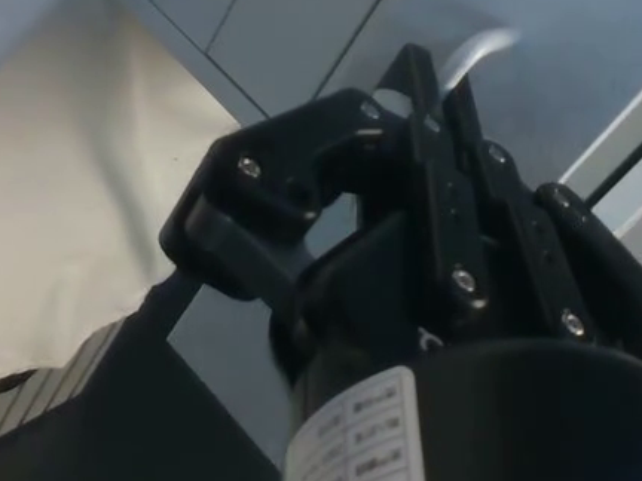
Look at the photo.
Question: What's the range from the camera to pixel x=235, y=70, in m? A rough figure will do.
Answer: 0.54

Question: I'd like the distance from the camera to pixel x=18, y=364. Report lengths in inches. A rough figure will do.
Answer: 38

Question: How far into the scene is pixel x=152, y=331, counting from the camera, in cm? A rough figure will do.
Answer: 120

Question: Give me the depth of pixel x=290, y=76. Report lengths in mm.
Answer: 521

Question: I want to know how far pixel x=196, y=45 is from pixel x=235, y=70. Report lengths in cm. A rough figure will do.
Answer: 3

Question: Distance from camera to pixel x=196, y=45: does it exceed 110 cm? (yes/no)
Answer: no

